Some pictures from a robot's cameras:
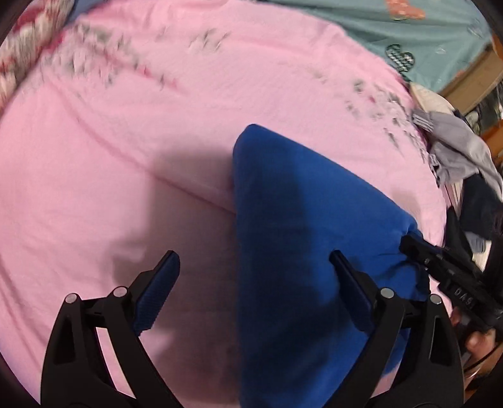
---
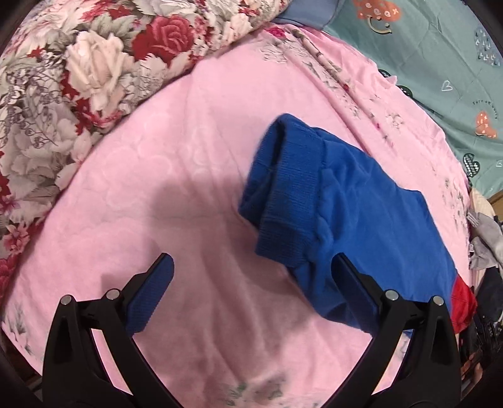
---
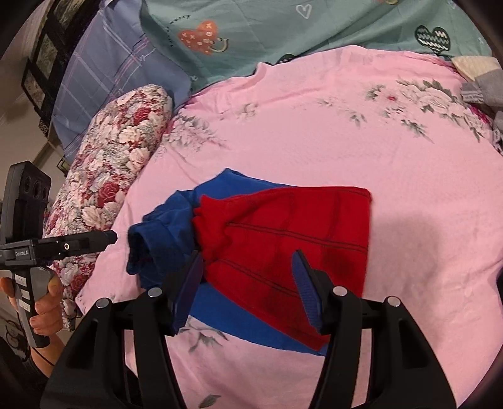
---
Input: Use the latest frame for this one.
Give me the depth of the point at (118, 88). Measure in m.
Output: roughly 0.602 metres
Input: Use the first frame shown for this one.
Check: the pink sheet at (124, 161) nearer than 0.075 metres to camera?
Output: no
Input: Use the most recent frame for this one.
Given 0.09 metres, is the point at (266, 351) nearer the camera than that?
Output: no
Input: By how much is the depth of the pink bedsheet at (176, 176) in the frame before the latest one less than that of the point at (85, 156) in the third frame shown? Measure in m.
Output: 0.386 metres
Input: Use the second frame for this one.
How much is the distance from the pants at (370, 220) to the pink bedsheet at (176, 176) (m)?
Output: roughly 0.174 metres
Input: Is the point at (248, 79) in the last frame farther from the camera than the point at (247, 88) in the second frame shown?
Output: yes
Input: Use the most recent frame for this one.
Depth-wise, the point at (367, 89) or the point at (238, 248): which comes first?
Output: the point at (238, 248)
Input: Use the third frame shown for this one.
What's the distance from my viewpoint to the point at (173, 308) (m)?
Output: roughly 0.068 metres
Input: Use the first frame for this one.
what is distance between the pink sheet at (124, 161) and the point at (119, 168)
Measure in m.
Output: roughly 0.007 metres
